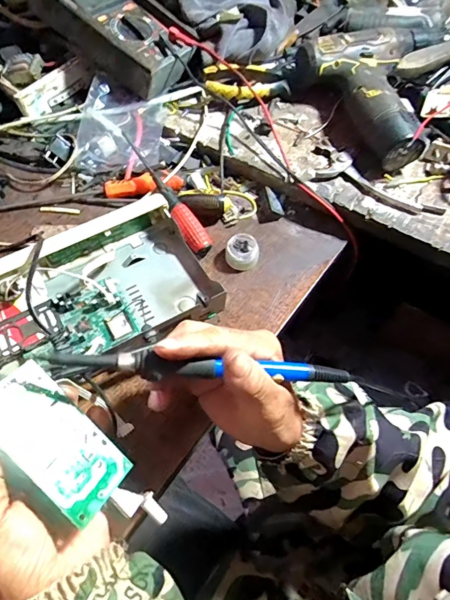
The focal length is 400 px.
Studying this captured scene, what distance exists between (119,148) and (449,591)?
0.51 m

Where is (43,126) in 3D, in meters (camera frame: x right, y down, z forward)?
(-0.247, -0.236, 0.516)

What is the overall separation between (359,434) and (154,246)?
26.9 cm

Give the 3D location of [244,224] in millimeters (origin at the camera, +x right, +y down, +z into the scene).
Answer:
(21, -87, 450)

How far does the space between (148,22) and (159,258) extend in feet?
1.11

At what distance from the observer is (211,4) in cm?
52.1

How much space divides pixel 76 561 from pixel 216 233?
32.0 cm

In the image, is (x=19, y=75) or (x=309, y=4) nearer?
(x=19, y=75)

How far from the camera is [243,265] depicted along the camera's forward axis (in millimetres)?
418

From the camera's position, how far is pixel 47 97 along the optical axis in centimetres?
52.1

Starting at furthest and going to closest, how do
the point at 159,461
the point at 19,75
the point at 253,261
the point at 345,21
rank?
1. the point at 345,21
2. the point at 19,75
3. the point at 253,261
4. the point at 159,461

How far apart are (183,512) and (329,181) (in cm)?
50.5

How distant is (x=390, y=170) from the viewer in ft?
1.47

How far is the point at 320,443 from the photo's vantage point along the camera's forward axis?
318 millimetres

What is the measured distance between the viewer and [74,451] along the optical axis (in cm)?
25.9

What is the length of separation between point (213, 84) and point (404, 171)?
247mm

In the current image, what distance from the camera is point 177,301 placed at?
40.1 centimetres

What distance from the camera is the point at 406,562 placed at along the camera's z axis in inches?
11.36

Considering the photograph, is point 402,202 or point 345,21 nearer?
point 402,202

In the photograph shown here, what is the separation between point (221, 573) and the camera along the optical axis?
0.45 m

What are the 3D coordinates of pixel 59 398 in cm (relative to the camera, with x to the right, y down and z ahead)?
(-11.5, 6.7, 27.1)

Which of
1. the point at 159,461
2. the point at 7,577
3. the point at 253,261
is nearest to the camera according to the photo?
the point at 7,577
